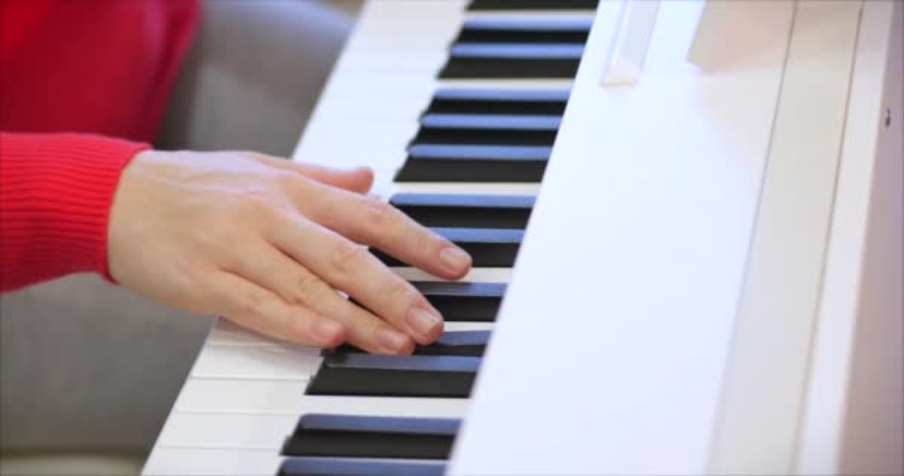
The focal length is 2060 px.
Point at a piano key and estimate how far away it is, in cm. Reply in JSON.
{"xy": [299, 403], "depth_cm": 102.2}
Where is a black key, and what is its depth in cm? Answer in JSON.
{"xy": [372, 436], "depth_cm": 99.0}
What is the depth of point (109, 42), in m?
1.339
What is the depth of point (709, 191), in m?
0.933
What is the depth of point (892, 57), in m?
0.962
